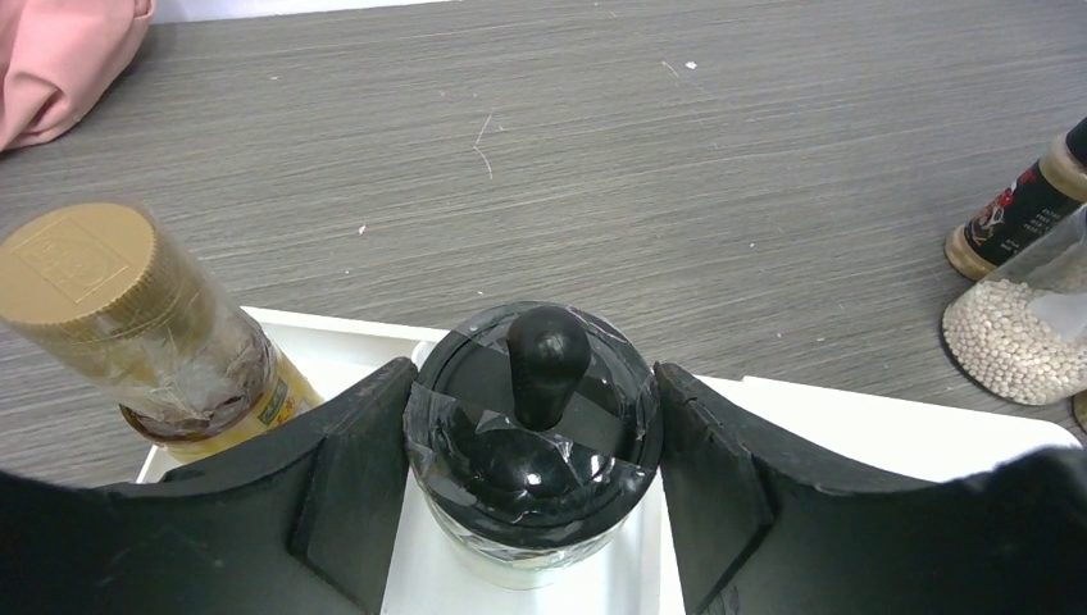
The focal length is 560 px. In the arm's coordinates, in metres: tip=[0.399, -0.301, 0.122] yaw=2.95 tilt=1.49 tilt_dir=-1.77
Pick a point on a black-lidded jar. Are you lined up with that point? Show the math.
Black-lidded jar: pixel (539, 449)
Spot straight below the gripper: (516, 494)
Gap right in the picture ≈ 0.001 m
Gap up in the picture ≈ -0.025 m, ignoring height (the point only appears above the landing spot because of the viewpoint)
Picture right, in the arm's axes = (cos(yaw), sin(yaw)) = (cos(2.95), sin(2.95)) = (-0.982, 0.190)
Picture up, in the arm's axes = (-sin(yaw), cos(yaw)) = (-0.190, -0.982)
Move = gap right * picture right + gap up * picture up = 0.001 * (-0.982, 0.190) + (-0.025) * (-0.190, -0.982) = (0.004, 0.025) m
Target = tip + move = (0.399, -0.301) + (0.004, 0.025) = (0.403, -0.276) m
Distance to move = sqrt(0.004^2 + 0.025^2) = 0.025 m
Lined up (within 0.02 m)? 0.025 >= 0.02, so no
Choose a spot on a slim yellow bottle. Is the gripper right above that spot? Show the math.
Slim yellow bottle: pixel (141, 320)
Spot straight below the gripper: (516, 494)
Gap right in the picture ≈ -0.076 m
Gap up in the picture ≈ -0.015 m, ignoring height (the point only appears above the landing spot because of the viewpoint)
Picture right, in the arm's axes = (cos(yaw), sin(yaw)) = (cos(2.95), sin(2.95)) = (-0.982, 0.190)
Picture up, in the arm's axes = (-sin(yaw), cos(yaw)) = (-0.190, -0.982)
Move = gap right * picture right + gap up * picture up = -0.076 * (-0.982, 0.190) + (-0.015) * (-0.190, -0.982) = (0.077, 0.000) m
Target = tip + move = (0.399, -0.301) + (0.077, 0.000) = (0.476, -0.301) m
Distance to move = sqrt(0.077^2 + 0.000^2) = 0.077 m
Lined up (within 0.02 m)? 0.077 >= 0.02, so no
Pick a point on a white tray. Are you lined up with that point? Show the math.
White tray: pixel (821, 417)
Spot straight below the gripper: (516, 494)
Gap right in the picture ≈ 0.124 m
Gap up in the picture ≈ 0.024 m
Picture right, in the arm's axes = (cos(yaw), sin(yaw)) = (cos(2.95), sin(2.95)) = (-0.982, 0.190)
Picture up, in the arm's axes = (-sin(yaw), cos(yaw)) = (-0.190, -0.982)
Move = gap right * picture right + gap up * picture up = 0.124 * (-0.982, 0.190) + 0.024 * (-0.190, -0.982) = (-0.126, 0.000) m
Target = tip + move = (0.399, -0.301) + (-0.126, 0.000) = (0.273, -0.301) m
Distance to move = sqrt((-0.126)^2 + 0.000^2) = 0.126 m
Lined up (within 0.02 m)? 0.126 >= 0.02, so no
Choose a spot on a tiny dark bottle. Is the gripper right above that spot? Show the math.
Tiny dark bottle: pixel (1026, 212)
Spot straight below the gripper: (516, 494)
Gap right in the picture ≈ 0.246 m
Gap up in the picture ≈ 0.126 m
Picture right, in the arm's axes = (cos(yaw), sin(yaw)) = (cos(2.95), sin(2.95)) = (-0.982, 0.190)
Picture up, in the arm's axes = (-sin(yaw), cos(yaw)) = (-0.190, -0.982)
Move = gap right * picture right + gap up * picture up = 0.246 * (-0.982, 0.190) + 0.126 * (-0.190, -0.982) = (-0.266, -0.077) m
Target = tip + move = (0.399, -0.301) + (-0.266, -0.077) = (0.133, -0.378) m
Distance to move = sqrt((-0.266)^2 + (-0.077)^2) = 0.277 m
Lined up (within 0.02 m)? 0.277 >= 0.02, so no
